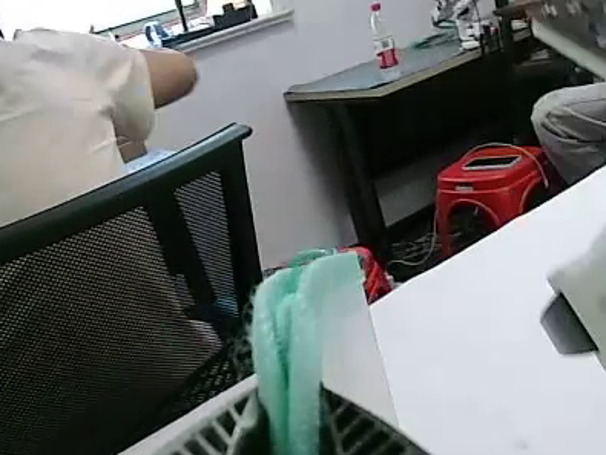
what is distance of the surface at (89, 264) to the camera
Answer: approximately 0.69 m
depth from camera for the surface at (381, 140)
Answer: approximately 2.30 m
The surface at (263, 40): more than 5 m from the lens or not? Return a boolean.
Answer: false
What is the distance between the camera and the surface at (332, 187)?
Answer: approximately 2.62 m
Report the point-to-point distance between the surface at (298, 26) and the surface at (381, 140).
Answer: approximately 0.53 m
